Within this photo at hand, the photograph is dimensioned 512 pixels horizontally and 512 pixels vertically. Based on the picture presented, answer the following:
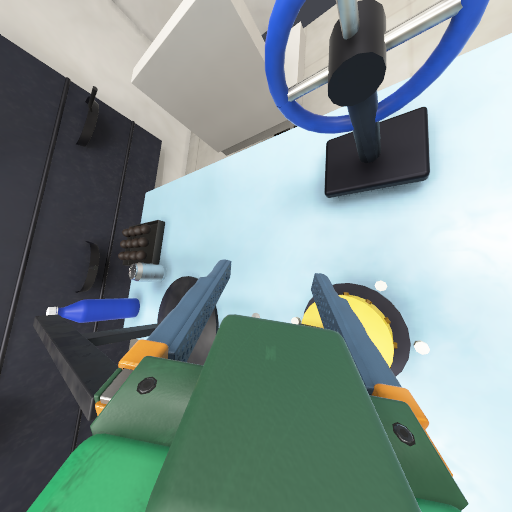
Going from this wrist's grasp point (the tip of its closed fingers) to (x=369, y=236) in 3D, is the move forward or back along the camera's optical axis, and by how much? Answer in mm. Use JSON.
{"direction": "forward", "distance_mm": 118}

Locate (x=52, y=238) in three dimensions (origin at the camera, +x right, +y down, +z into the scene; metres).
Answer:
(-1.308, -0.112, 1.203)

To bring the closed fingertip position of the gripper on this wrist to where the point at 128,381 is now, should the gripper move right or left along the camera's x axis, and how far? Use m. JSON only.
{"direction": "left", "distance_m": 0.048}

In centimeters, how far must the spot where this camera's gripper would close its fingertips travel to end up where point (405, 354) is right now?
17.3

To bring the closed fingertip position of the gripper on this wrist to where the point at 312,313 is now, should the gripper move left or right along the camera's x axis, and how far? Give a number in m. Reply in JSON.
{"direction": "right", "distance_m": 0.052}

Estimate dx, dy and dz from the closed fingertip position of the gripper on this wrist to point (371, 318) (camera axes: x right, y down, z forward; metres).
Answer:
(0.101, 0.045, 0.018)

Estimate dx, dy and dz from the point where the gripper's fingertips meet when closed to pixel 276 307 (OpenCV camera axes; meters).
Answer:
(0.025, 0.081, 0.190)

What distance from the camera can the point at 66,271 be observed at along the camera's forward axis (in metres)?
1.254

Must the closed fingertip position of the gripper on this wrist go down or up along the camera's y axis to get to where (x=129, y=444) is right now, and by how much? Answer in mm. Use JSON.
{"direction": "down", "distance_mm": 23}

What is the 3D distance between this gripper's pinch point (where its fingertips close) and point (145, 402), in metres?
0.129

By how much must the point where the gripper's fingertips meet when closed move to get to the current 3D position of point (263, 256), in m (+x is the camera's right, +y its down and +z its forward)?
(0.002, -0.016, 0.225)

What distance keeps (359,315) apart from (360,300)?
0.63 inches

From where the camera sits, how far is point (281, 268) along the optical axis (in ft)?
1.192

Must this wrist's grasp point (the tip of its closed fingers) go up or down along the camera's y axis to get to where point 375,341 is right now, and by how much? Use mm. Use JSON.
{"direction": "down", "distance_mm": 66}

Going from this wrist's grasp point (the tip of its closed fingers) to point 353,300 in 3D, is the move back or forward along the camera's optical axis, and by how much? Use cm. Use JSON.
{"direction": "forward", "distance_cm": 2.9}

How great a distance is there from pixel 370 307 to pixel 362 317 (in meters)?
0.013

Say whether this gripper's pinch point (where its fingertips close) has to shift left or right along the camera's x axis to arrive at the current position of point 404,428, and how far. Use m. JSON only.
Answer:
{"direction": "right", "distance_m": 0.024}

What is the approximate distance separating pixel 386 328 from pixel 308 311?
2.99 inches

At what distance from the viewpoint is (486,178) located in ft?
0.733

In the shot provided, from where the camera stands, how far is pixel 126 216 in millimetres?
1543
